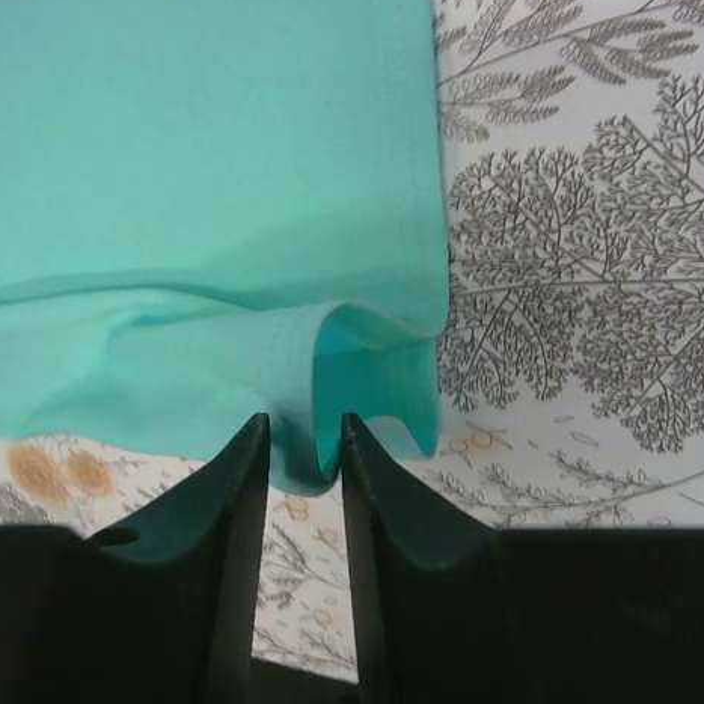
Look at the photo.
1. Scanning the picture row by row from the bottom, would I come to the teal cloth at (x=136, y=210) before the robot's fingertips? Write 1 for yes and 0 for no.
0
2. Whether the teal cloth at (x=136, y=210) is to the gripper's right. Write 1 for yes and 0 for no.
0
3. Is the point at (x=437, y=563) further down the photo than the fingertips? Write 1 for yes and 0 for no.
1
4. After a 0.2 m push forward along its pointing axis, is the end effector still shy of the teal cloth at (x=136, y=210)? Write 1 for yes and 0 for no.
0
